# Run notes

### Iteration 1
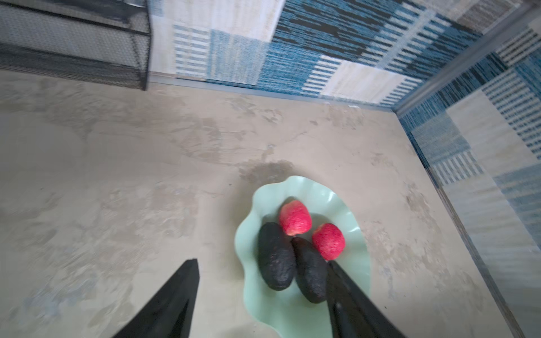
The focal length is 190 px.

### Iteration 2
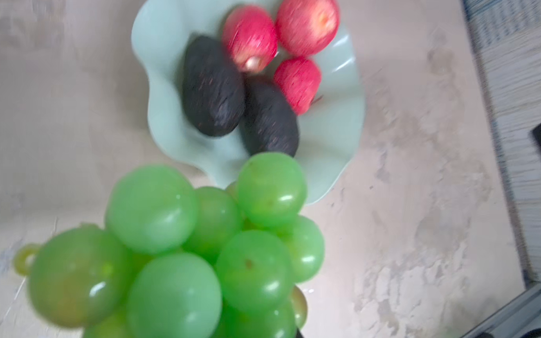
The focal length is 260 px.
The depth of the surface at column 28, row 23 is 8 inches.
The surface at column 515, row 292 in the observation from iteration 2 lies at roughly 20 inches from the camera.
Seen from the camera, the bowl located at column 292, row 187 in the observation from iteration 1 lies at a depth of 14 inches.
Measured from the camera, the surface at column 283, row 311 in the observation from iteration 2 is 3 inches away.
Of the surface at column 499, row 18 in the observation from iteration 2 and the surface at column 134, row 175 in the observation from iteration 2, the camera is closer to the surface at column 134, row 175 in the observation from iteration 2.
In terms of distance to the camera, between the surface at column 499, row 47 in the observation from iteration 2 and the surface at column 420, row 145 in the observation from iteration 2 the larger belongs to the surface at column 499, row 47 in the observation from iteration 2.
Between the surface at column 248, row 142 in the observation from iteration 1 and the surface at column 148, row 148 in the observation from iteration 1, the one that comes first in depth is the surface at column 148, row 148 in the observation from iteration 1.
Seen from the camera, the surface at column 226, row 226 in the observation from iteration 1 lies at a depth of 13 inches.
